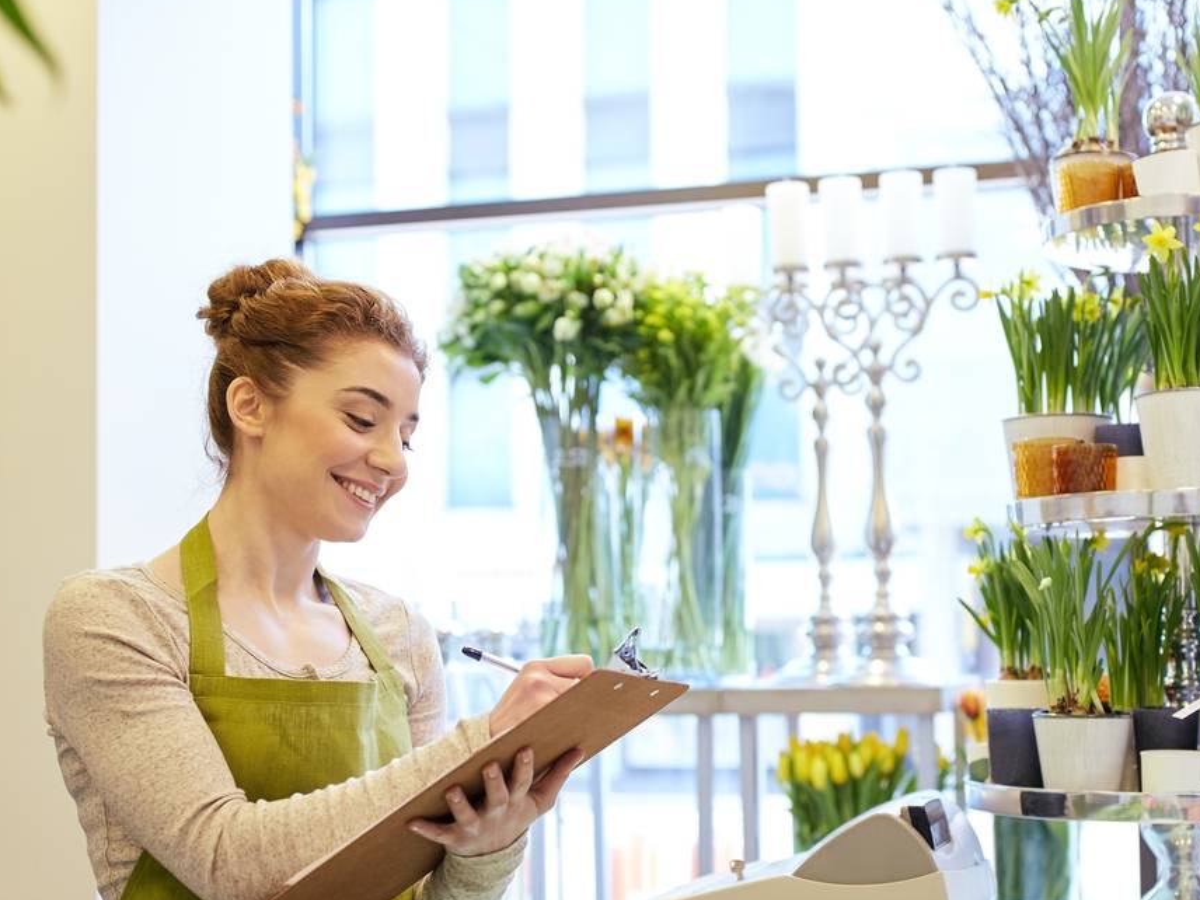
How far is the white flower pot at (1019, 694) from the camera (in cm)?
222.5
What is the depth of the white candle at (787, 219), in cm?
369.5
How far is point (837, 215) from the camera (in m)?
3.688
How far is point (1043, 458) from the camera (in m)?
2.215
